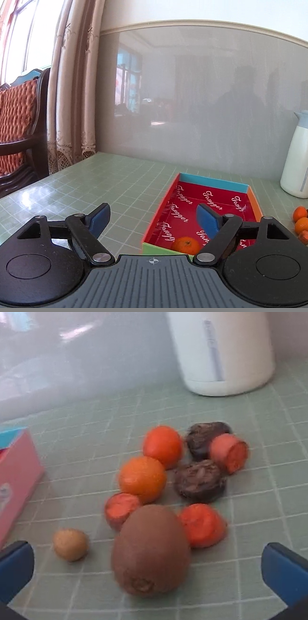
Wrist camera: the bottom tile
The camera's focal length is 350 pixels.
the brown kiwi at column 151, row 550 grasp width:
46 millimetres
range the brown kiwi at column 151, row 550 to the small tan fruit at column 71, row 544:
80 millimetres
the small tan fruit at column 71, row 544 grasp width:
28 millimetres
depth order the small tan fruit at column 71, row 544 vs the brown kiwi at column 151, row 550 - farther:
The small tan fruit
